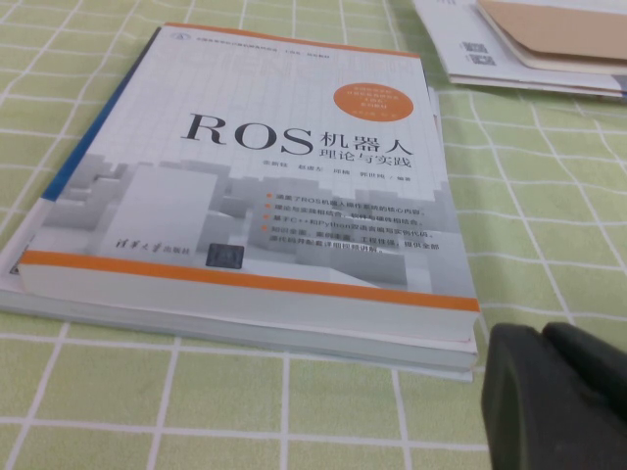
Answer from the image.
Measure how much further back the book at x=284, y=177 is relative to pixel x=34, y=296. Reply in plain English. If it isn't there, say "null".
Around 4.0 cm deeper.
